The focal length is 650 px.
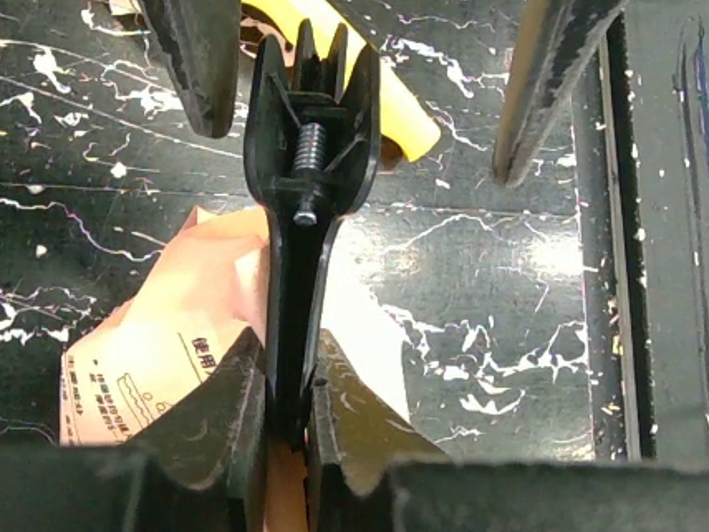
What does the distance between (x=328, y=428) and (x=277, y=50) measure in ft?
0.24

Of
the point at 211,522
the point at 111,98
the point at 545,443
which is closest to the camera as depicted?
the point at 211,522

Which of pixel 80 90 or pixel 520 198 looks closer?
pixel 80 90

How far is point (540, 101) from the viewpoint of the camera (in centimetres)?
10.6

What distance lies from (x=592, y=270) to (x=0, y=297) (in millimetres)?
316

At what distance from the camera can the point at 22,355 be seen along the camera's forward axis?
258 millimetres

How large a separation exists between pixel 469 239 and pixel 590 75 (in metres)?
0.14

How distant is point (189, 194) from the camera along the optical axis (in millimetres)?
294

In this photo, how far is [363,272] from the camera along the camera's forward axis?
0.33m

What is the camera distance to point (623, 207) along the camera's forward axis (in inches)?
15.90

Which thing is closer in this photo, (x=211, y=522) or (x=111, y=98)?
(x=211, y=522)

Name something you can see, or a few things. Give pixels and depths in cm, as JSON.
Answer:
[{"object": "black spring clip", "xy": [310, 140], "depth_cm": 12.5}]

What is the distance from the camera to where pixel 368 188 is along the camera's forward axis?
0.383ft

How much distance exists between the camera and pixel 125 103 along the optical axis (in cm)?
28.6

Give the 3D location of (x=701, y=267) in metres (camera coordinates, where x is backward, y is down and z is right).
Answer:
(-0.419, 0.001, 0.215)

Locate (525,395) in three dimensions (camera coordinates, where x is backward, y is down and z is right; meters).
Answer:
(-0.359, 0.070, 0.092)

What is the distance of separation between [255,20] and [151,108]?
0.232 ft

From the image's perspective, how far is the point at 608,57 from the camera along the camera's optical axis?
41.3 centimetres
